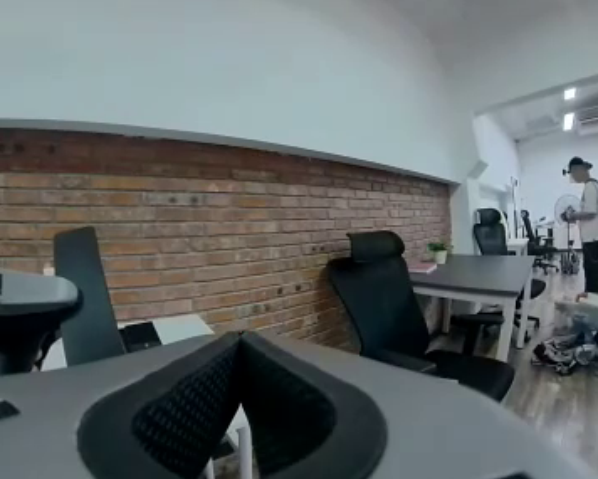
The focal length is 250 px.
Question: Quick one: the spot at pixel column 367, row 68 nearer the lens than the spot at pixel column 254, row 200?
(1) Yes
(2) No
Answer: 2

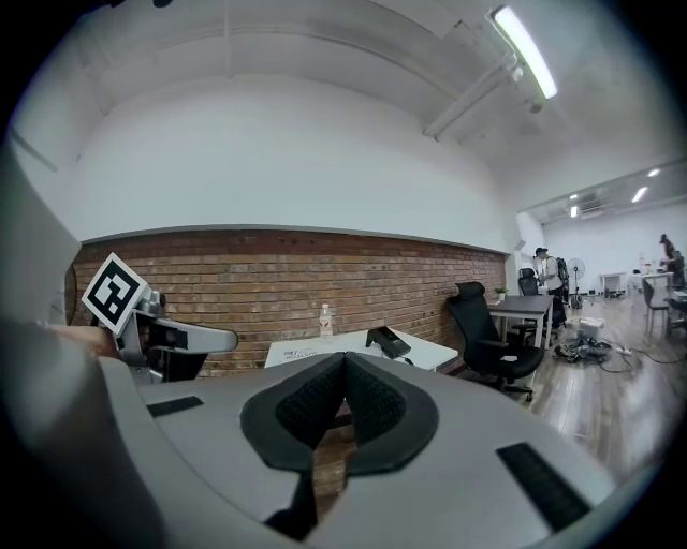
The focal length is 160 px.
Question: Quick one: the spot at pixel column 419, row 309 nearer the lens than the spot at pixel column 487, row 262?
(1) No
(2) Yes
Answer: 2

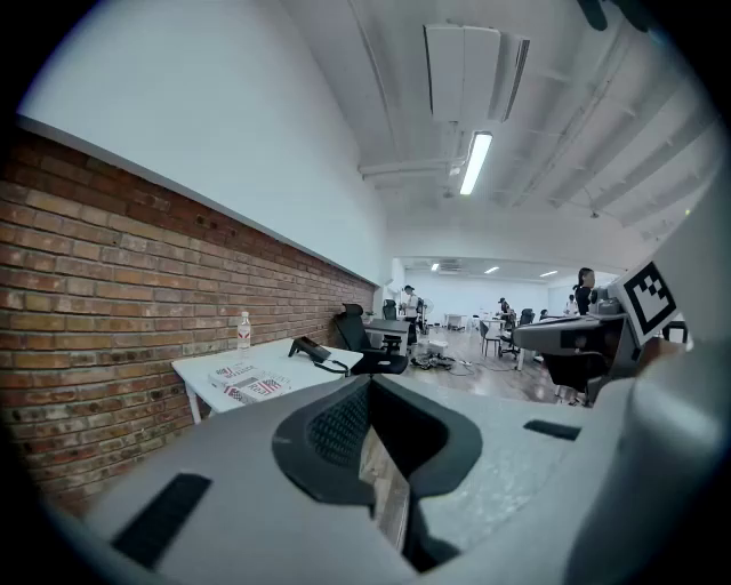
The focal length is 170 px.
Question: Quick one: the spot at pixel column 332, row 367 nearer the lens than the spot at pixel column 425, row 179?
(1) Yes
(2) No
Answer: 1

